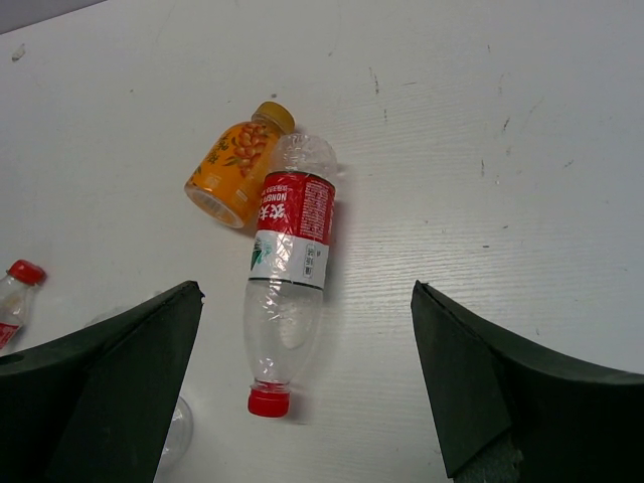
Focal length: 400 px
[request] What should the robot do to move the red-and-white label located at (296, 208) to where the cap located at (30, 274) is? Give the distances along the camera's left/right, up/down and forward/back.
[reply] 31.6 centimeters to the left, then 6.1 centimeters down, then 13.7 centimeters forward.
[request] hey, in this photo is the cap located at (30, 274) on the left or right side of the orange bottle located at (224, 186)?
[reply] Left.
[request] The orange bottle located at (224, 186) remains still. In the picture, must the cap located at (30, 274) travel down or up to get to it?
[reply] Up.
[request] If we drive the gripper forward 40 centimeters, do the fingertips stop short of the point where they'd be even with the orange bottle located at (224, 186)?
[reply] No.
